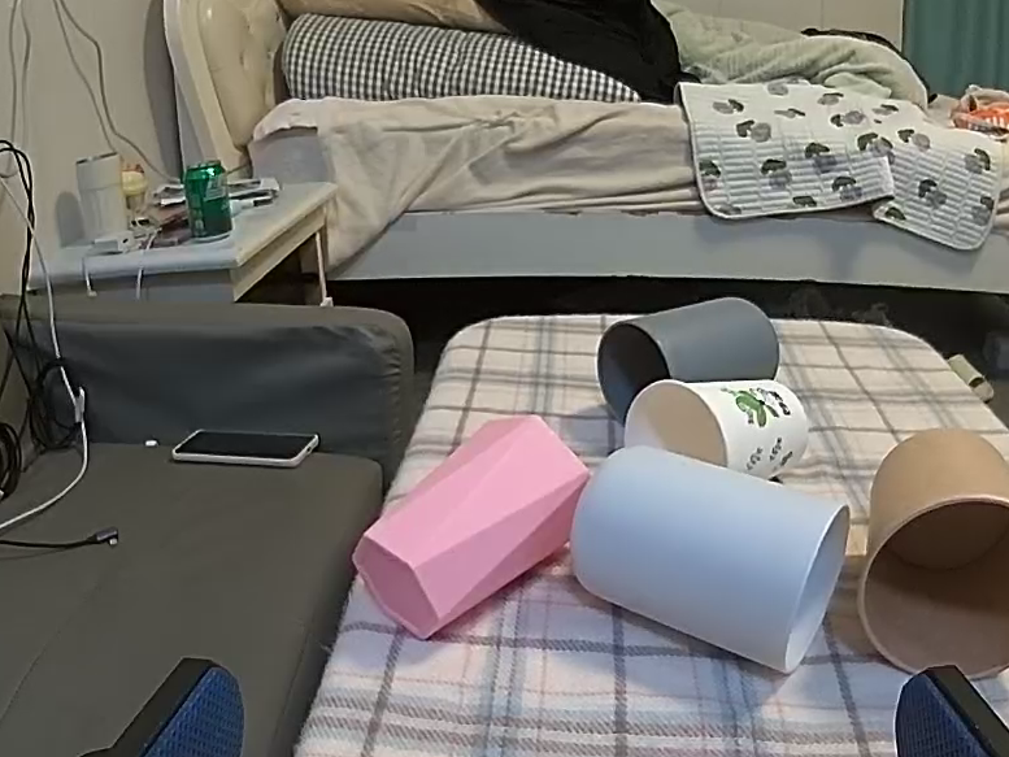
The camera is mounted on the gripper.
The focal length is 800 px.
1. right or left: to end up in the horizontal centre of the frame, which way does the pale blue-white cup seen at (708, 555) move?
left
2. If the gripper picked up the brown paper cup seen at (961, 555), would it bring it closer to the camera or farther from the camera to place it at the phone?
farther
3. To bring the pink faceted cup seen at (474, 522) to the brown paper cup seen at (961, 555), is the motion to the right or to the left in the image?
right
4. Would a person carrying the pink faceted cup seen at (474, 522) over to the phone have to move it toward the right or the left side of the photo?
left
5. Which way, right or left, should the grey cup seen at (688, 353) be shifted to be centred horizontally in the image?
left
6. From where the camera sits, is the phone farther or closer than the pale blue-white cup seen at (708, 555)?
farther
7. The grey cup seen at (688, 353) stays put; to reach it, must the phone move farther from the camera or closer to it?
closer
